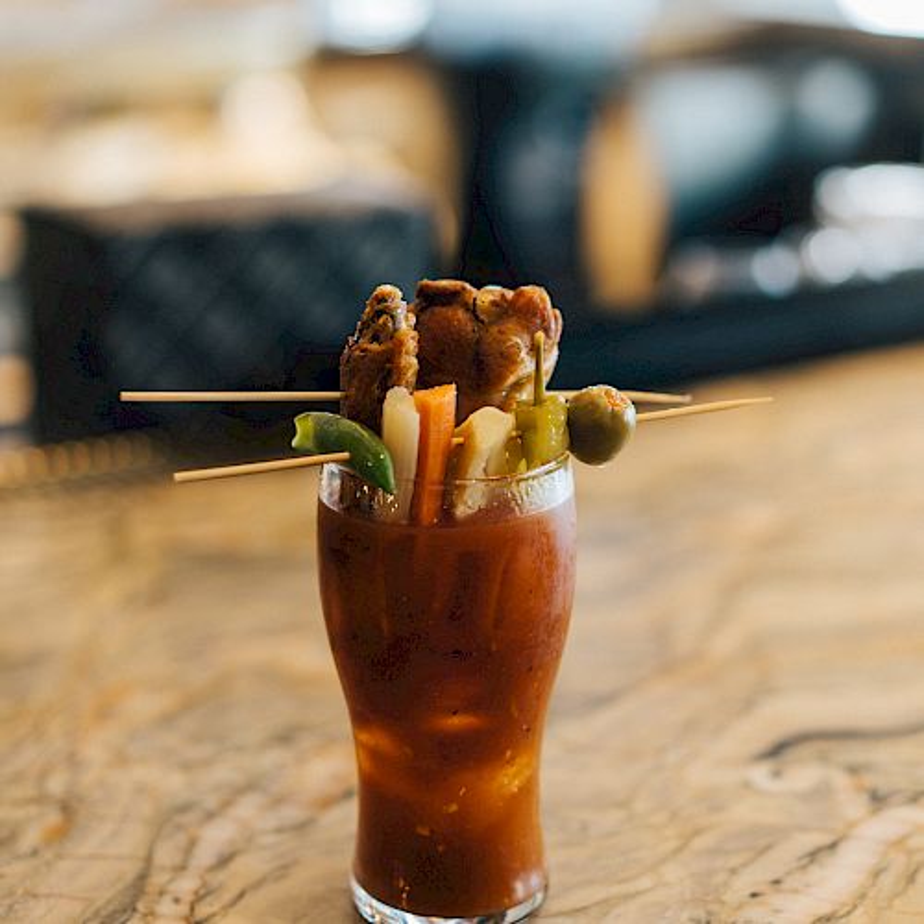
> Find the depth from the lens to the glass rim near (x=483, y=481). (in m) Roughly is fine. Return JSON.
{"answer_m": 0.72}
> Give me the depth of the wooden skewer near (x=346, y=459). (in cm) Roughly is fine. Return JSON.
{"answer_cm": 72}
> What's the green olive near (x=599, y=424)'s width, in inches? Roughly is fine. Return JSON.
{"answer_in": 1}
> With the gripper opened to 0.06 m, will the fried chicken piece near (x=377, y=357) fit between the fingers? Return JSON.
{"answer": true}
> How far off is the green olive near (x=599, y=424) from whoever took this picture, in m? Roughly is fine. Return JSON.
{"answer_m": 0.74}
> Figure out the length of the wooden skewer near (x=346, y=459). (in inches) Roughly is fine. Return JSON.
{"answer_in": 7}
